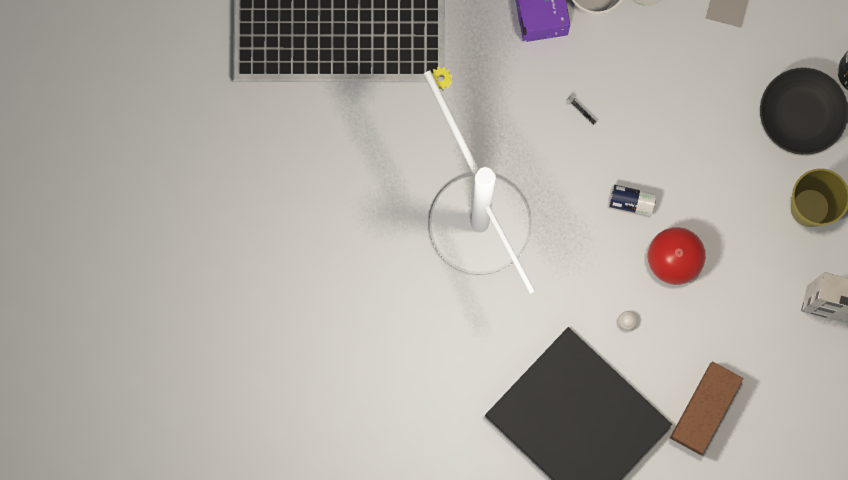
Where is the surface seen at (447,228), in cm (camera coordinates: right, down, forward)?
(3.3, -1.6, 366.8)

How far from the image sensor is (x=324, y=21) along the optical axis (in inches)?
145.91

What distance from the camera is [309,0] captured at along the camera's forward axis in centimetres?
370.8

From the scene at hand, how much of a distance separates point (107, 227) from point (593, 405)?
2.400ft

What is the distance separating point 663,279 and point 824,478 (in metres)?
0.359

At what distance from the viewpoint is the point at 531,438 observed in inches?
142.43

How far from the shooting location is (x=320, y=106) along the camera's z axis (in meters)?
3.705

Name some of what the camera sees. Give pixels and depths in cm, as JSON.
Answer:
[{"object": "battery", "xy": [632, 200], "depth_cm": 365.2}, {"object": "ball", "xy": [627, 320], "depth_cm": 363.5}]

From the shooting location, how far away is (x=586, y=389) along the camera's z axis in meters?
3.626

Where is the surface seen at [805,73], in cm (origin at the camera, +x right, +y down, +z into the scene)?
(54.1, -23.6, 368.8)

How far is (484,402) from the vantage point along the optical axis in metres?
3.650

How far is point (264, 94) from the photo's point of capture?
370.8 cm

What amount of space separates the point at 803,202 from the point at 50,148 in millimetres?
1072

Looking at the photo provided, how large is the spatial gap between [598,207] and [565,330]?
0.186 m

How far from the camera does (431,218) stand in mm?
3670
